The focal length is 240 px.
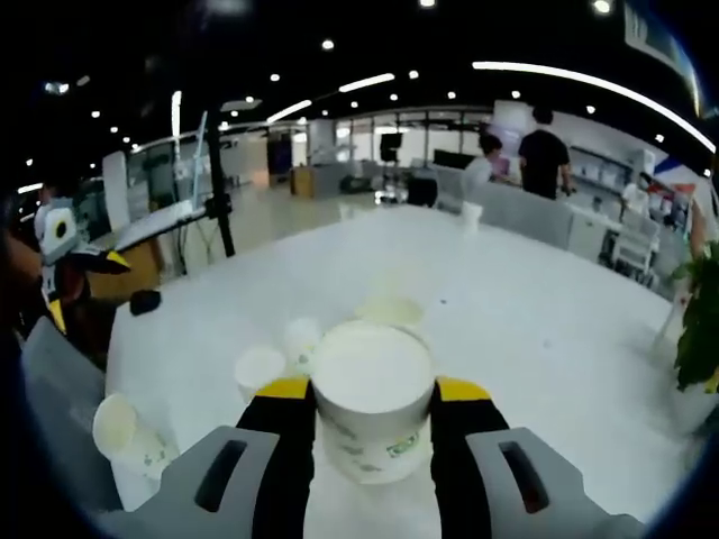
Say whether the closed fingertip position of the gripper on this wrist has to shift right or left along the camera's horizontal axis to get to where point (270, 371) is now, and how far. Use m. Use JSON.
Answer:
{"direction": "left", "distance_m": 0.099}

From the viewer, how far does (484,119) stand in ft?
14.539

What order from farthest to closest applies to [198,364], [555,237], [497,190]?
[497,190] → [555,237] → [198,364]

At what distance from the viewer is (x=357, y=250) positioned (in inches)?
25.31

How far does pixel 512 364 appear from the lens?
0.285 metres

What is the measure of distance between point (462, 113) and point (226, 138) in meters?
6.505

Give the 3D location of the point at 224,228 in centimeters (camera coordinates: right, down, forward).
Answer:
(-47.1, -14.1, 66.6)

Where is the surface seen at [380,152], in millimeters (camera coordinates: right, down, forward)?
(237, -2486, 4515)

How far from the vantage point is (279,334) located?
34.8 centimetres

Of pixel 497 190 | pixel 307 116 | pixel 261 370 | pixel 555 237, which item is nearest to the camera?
pixel 261 370

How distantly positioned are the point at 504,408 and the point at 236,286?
0.540m

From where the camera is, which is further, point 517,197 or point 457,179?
point 457,179

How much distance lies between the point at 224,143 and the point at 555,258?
7.653 metres

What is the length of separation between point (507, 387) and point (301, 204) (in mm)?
5412

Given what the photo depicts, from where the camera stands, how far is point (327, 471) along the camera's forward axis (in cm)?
16.9

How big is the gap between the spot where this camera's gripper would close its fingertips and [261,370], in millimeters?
126

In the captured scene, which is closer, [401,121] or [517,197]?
[517,197]

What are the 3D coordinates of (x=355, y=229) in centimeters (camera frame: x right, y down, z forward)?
(-4.5, -14.4, 80.3)

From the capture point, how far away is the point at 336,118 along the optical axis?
18.377 ft

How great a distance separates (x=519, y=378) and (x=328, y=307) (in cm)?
33.4

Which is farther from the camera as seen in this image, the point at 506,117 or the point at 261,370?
the point at 506,117

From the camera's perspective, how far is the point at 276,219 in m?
4.201

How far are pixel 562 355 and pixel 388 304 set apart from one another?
0.315 meters

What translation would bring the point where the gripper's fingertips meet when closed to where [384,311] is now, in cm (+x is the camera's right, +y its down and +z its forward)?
(0.7, -0.9, 15.0)

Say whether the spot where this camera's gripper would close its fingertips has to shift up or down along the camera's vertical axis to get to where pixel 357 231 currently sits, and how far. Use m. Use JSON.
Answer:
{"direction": "up", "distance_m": 0.188}

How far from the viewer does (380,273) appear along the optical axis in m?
0.532

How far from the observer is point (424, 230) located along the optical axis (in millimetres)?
813
